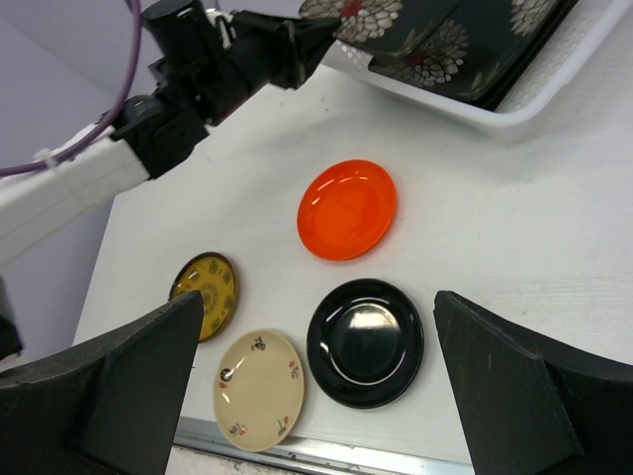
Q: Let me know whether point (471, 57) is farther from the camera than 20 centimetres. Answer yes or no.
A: Yes.
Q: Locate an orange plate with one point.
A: (346, 208)
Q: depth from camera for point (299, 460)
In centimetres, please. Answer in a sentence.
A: The camera is separated from point (299, 460) by 45.7 centimetres.
